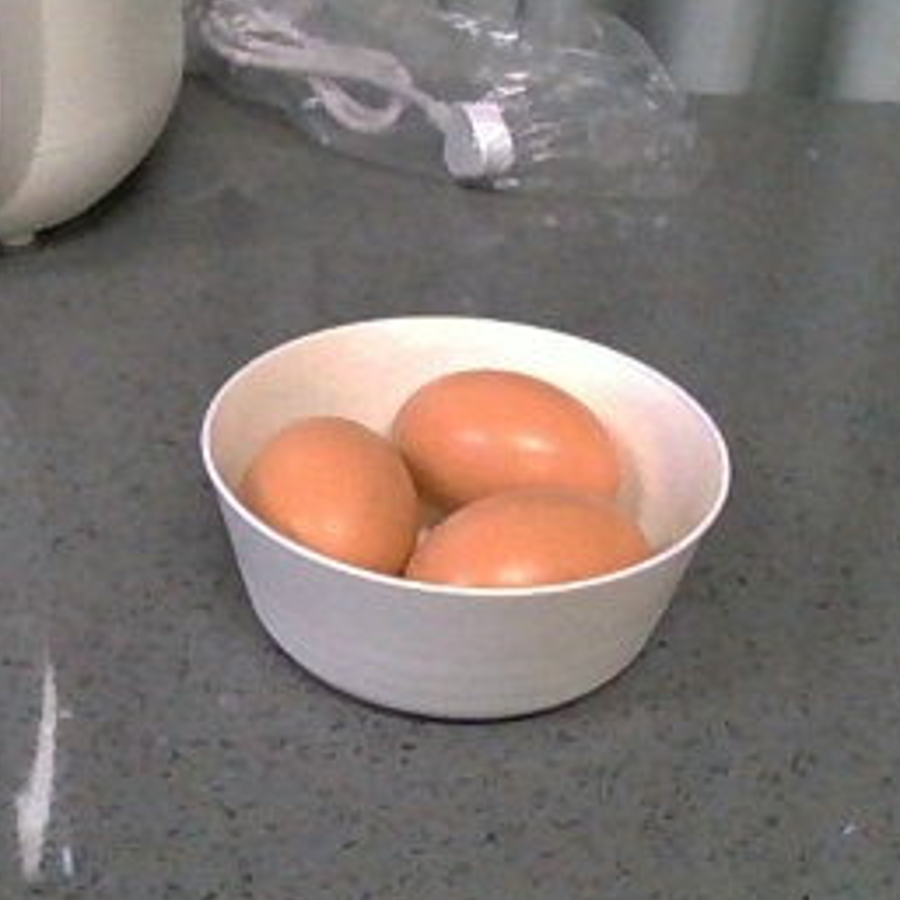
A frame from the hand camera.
gripper aperture needed for the white bowl at column 425, row 649? A rough figure will do.
=> 106 mm
Hey, which is nearer the camera, the topmost egg at column 478, row 432 or the white bowl at column 425, row 649?
=> the white bowl
